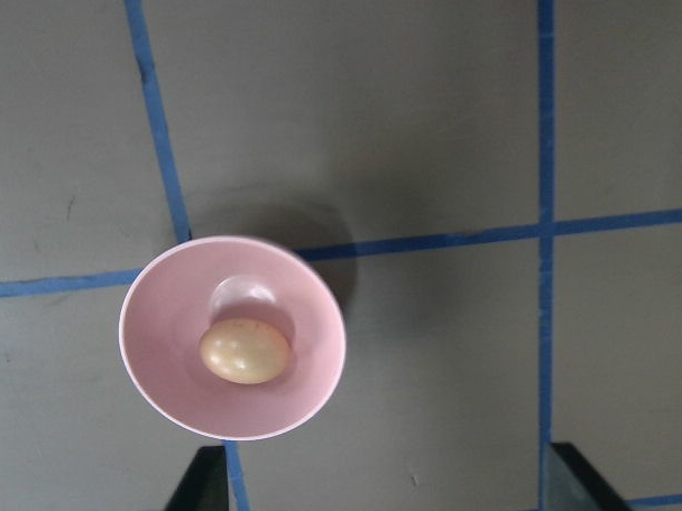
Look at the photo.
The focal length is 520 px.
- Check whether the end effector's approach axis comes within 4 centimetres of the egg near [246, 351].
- no
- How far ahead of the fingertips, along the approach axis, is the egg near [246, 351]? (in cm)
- 18.6 centimetres
